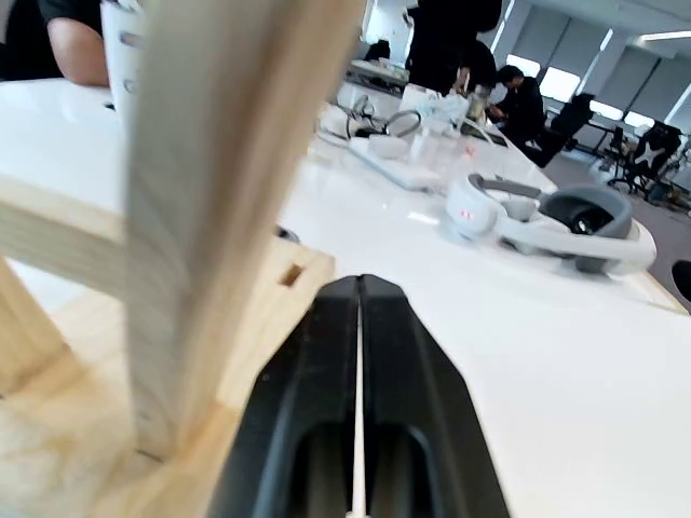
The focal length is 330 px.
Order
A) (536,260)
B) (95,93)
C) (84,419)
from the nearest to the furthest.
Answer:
(84,419), (536,260), (95,93)

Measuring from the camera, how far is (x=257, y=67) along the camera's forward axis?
0.057m

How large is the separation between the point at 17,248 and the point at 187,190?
0.068m

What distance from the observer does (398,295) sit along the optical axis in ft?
0.278

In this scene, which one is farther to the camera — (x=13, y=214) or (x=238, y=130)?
(x=13, y=214)

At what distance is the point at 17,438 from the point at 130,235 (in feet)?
0.435

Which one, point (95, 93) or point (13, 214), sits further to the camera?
point (95, 93)

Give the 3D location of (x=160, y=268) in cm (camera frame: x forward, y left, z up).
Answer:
(7.7, 4.5, 0.1)

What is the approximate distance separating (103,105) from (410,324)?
72.1cm

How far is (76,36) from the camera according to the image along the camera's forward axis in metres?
0.610

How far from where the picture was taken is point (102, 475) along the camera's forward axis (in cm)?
13.1

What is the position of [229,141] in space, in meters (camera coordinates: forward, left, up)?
(0.062, 0.023, 0.025)

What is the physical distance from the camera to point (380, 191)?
0.561 metres

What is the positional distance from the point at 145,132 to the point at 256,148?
0.064 ft

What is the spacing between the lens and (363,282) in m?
0.092

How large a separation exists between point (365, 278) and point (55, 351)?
0.576 feet

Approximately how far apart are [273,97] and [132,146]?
28mm

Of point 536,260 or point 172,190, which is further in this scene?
point 536,260

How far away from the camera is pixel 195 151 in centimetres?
6.1

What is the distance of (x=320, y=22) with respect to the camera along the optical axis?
0.221ft

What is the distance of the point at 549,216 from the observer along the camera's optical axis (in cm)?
55.6

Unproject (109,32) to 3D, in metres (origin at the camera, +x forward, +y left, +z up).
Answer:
(0.416, 0.311, 0.311)

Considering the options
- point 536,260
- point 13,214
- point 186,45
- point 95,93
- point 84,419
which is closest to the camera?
point 186,45
